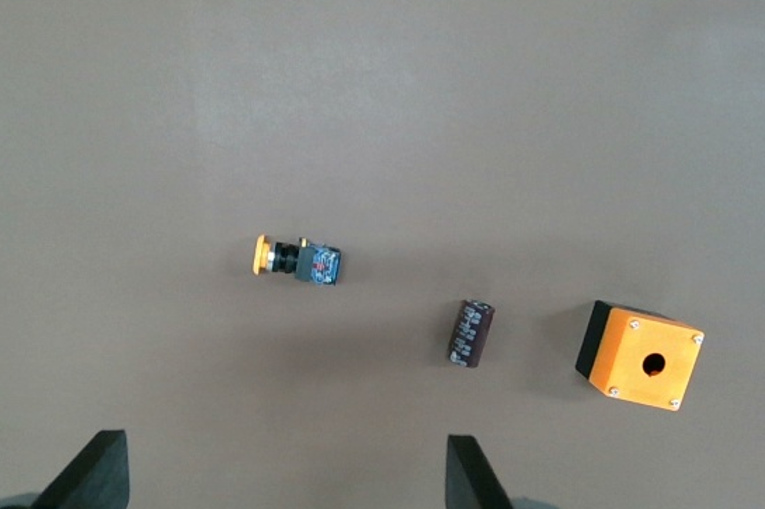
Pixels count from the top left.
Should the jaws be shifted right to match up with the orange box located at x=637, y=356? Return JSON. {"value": true}
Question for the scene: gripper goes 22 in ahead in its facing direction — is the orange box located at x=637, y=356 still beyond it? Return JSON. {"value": false}
